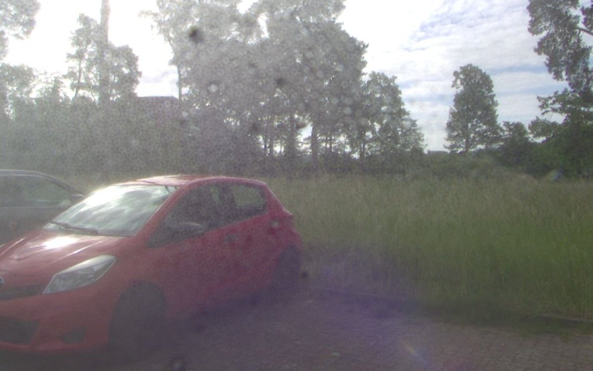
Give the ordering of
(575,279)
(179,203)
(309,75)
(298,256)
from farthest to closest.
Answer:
(309,75), (298,256), (575,279), (179,203)

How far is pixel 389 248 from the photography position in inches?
289

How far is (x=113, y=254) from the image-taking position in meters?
4.32

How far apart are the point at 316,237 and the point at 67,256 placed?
4.61 metres

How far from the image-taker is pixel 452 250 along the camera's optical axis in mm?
7038

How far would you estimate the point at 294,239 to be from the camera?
6.77 m

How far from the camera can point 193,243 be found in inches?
200

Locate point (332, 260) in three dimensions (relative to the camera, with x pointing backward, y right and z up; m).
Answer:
(-8.13, 0.52, -1.06)

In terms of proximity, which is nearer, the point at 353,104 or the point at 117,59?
the point at 353,104

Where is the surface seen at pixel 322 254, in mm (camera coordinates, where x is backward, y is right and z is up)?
(-8276, 382, -1002)

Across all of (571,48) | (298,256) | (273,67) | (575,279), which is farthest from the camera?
(273,67)

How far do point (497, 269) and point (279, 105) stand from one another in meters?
56.2

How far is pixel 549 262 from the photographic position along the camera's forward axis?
6.57 m

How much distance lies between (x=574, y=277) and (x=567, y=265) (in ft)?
1.29

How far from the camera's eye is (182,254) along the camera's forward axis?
4908 mm

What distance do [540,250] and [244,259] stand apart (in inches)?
145

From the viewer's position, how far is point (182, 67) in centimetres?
5039

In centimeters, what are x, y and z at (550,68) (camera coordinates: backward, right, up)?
(-4255, 1918, 855)

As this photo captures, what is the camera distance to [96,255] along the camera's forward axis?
431cm

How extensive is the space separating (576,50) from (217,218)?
44.0 metres

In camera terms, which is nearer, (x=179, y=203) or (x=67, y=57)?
(x=179, y=203)

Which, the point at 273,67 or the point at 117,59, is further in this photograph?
the point at 117,59

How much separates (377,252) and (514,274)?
184 centimetres
